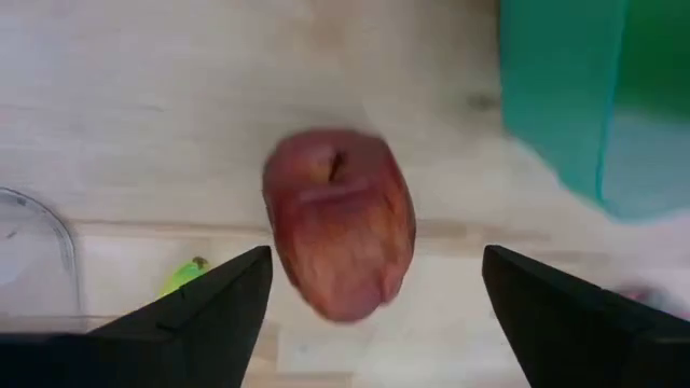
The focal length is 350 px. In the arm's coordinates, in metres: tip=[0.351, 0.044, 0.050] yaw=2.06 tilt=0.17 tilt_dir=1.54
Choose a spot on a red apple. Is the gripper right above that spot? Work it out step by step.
Red apple: pixel (340, 220)
Going straight down, the gripper lands at: (373, 240)
Offset right in the picture ≈ -0.011 m
Offset up in the picture ≈ 0.007 m
Picture right, in the arm's axes = (cos(yaw), sin(yaw)) = (cos(2.06), sin(2.06)) = (-0.470, 0.883)
Picture up, in the arm's axes = (-sin(yaw), cos(yaw)) = (-0.883, -0.470)
Move = offset right × picture right + offset up × picture up = -0.011 × (-0.470, 0.883) + 0.007 × (-0.883, -0.470) = (-0.001, -0.013) m
Goal = tip + move = (0.351, 0.044) + (-0.001, -0.013) = (0.350, 0.031) m
Distance to move = √((-0.001)² + (-0.013)²) = 0.013 m
Lined up (within 0.02 m)? 0.013 < 0.02, so yes
